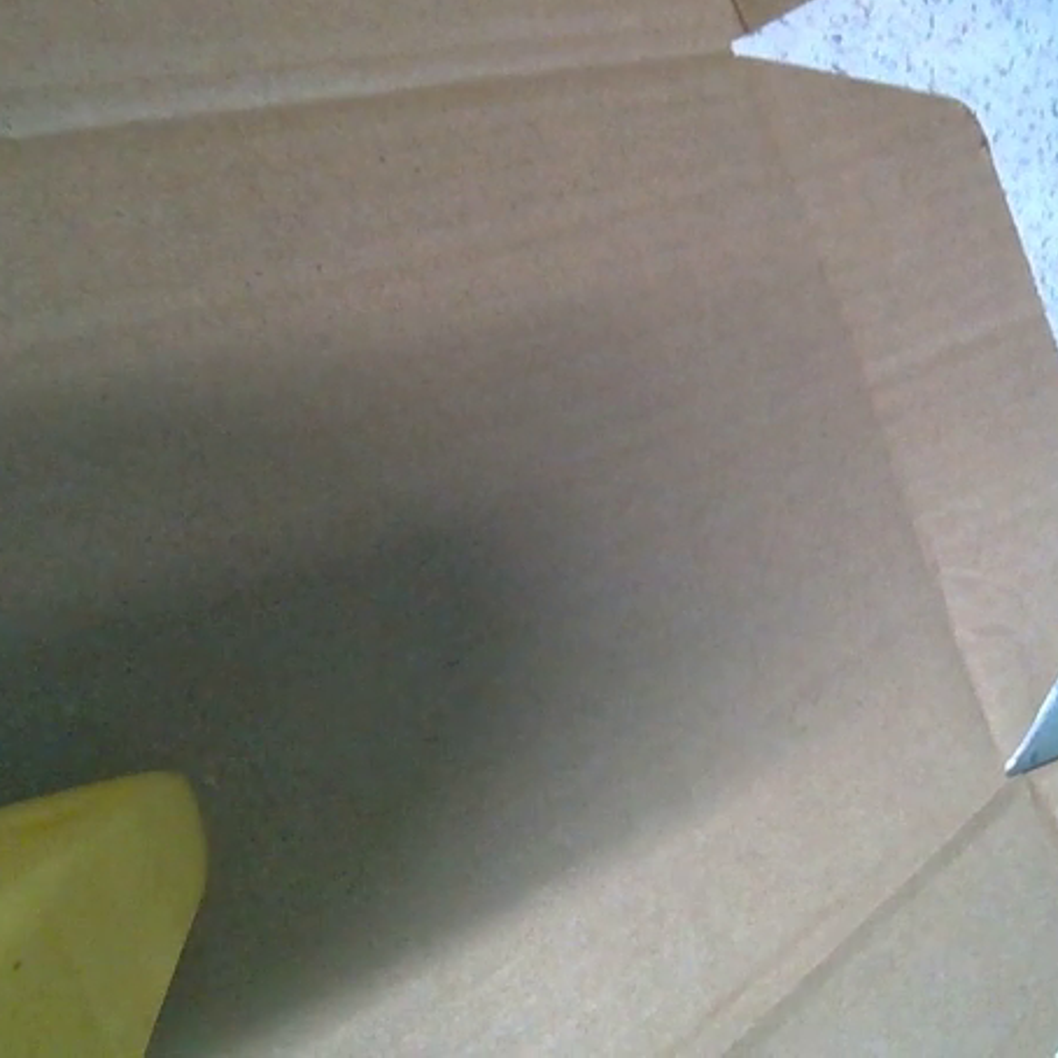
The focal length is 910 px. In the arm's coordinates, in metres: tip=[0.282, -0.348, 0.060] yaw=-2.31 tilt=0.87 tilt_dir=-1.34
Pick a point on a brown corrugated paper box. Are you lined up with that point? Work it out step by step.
Brown corrugated paper box: at (488, 422)
Where the gripper would land, going straight down: (475, 789)
Gap right in the image: about 0.000 m
Gap up in the image: about 0.054 m
Image right, in the arm's axes = (cos(yaw), sin(yaw)) = (cos(-2.31), sin(-2.31)) = (-0.674, -0.739)
Image up, in the arm's axes = (-sin(yaw), cos(yaw)) = (0.739, -0.674)
Move = gap right * image right + gap up * image up = 0.000 * (-0.674, -0.739) + 0.054 * (0.739, -0.674) = (0.040, -0.036) m
Goal = tip + move = (0.282, -0.348) + (0.040, -0.036) = (0.322, -0.384) m
Length of the move = sqrt(0.040^2 + (-0.036)^2) = 0.054 m
Lined up (within 0.02 m)? 0.054 >= 0.02, so no
